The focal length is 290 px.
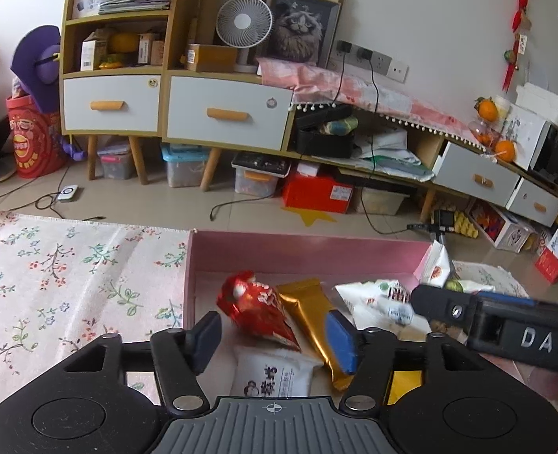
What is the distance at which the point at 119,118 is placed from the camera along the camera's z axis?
0.80 meters

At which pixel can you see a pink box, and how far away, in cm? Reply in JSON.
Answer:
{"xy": [306, 253], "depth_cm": 26.3}

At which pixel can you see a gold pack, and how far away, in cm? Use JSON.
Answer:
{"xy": [312, 312], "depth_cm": 22.6}

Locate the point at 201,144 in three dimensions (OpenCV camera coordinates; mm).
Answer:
(-242, -263, 884)

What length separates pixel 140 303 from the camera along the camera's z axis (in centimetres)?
21.6

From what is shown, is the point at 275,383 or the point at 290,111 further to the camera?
the point at 290,111

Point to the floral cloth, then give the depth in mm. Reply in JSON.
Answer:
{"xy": [58, 281], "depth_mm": 209}

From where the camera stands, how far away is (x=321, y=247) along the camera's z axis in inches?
10.37

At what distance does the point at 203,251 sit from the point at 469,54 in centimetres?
140.6

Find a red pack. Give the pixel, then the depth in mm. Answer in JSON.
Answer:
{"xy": [257, 311], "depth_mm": 182}

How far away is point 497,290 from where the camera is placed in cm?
32.9

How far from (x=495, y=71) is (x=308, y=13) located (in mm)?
920

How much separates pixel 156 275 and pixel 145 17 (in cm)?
85.7

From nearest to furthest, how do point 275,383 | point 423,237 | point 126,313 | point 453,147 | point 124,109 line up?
point 275,383 → point 126,313 → point 124,109 → point 453,147 → point 423,237

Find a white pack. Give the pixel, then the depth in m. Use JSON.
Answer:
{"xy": [275, 376], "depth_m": 0.167}

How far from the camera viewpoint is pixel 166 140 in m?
0.86

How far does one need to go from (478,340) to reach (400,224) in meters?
1.07

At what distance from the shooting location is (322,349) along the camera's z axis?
0.650 ft

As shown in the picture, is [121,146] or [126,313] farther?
[121,146]

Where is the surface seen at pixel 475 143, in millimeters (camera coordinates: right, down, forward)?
(731, -324, 893)

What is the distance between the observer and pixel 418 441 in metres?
0.04

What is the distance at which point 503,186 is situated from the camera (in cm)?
98.3
